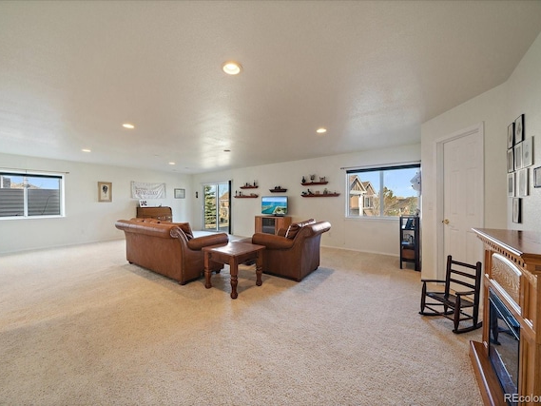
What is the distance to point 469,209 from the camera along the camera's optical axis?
9.56 ft

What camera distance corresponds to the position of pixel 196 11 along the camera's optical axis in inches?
53.0

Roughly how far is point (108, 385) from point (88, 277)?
275 cm

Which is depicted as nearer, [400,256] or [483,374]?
[483,374]

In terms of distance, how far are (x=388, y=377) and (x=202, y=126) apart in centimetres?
358

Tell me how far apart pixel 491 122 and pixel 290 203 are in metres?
4.61

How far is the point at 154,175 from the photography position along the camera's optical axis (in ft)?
26.7

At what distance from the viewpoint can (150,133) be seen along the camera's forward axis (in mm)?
3746

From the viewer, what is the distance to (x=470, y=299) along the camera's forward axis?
281cm

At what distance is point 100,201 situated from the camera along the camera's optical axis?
22.2ft

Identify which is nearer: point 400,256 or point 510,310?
point 510,310

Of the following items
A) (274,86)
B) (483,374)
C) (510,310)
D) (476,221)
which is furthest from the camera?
(476,221)

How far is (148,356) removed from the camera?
173 centimetres

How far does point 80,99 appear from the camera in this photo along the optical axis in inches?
95.9

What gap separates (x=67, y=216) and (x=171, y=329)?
6329 mm

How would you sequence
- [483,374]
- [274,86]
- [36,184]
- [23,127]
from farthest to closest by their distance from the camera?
[36,184] > [23,127] > [274,86] > [483,374]

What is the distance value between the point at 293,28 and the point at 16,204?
7.71 meters

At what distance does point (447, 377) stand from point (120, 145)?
5722mm

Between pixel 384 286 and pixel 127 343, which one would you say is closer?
pixel 127 343

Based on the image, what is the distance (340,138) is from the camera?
4280 millimetres

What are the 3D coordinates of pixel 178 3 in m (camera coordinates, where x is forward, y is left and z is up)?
(1.28, 0.54, 1.16)

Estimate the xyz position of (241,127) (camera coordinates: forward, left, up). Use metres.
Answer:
(3.56, 0.48, 1.20)

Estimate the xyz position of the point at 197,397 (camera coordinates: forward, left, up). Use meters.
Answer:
(1.38, 0.46, -1.22)
